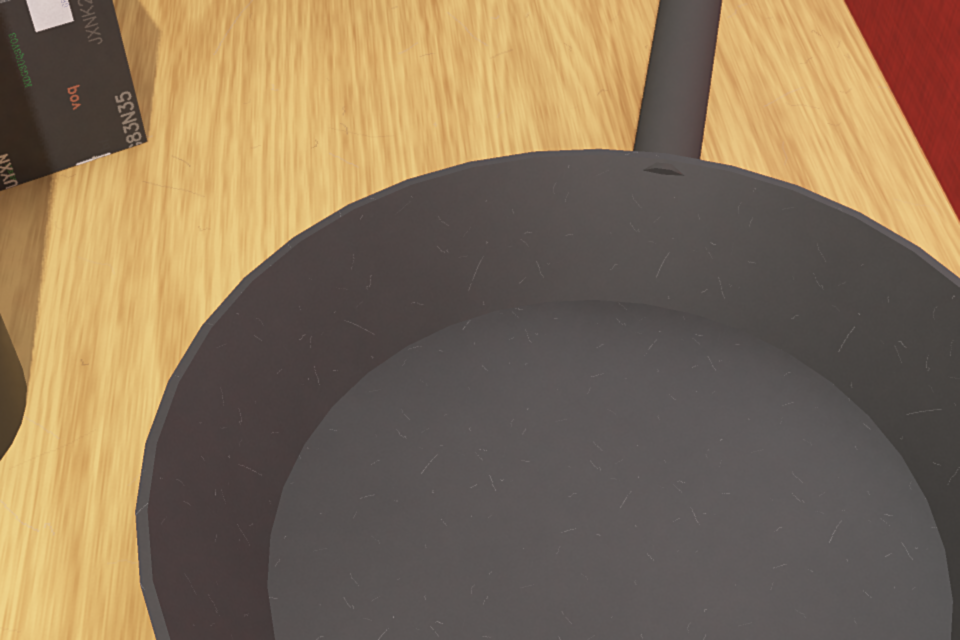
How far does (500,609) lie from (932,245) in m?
0.207

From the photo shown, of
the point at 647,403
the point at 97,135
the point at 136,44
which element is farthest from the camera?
the point at 136,44

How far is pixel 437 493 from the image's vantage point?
0.366 meters

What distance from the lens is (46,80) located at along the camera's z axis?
1.448 feet

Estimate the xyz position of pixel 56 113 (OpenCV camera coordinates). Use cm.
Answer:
(-14.9, -7.3, 45.2)

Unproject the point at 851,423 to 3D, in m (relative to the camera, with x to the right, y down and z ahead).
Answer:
(0.111, 0.031, 0.383)

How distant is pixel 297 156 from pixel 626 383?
0.160 metres

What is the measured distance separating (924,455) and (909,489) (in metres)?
0.011

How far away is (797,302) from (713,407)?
44 millimetres

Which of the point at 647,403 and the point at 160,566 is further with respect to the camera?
the point at 647,403

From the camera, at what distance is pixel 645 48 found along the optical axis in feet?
1.705

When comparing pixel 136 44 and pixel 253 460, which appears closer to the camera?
pixel 253 460

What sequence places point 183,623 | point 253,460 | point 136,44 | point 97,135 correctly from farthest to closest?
1. point 136,44
2. point 97,135
3. point 253,460
4. point 183,623

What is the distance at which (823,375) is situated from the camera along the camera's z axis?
395 millimetres

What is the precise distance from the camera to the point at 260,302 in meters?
0.369

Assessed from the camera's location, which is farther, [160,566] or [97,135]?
[97,135]

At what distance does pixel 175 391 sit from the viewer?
33.9 cm

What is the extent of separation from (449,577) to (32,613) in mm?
112

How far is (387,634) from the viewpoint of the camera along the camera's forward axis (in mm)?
336

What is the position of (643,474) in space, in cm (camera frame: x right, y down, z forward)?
(4.7, 4.5, 37.0)

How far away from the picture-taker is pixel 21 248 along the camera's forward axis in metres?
0.441

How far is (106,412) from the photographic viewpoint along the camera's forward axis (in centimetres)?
39.2

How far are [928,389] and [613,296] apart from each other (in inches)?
4.01
